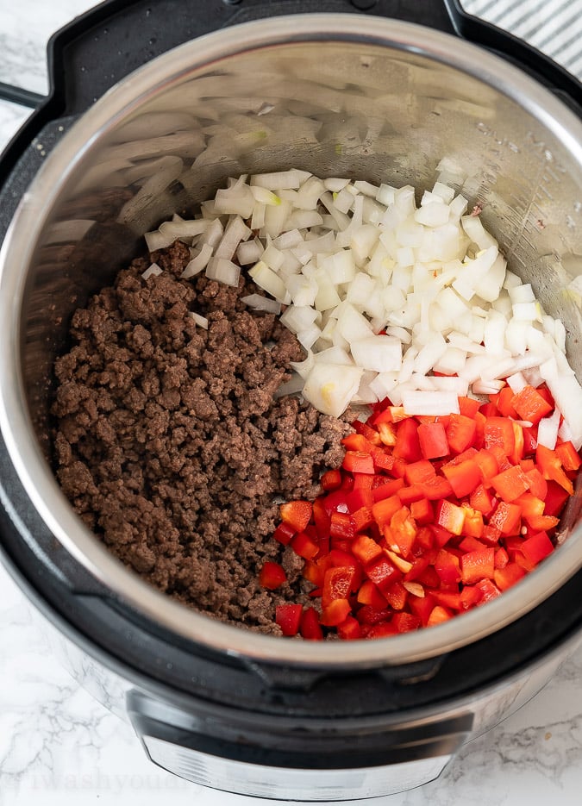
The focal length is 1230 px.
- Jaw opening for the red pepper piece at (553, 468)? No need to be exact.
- 9 millimetres
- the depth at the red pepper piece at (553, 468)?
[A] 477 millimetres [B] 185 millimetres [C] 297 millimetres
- [A]
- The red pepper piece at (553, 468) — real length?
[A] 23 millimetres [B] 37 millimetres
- [A]
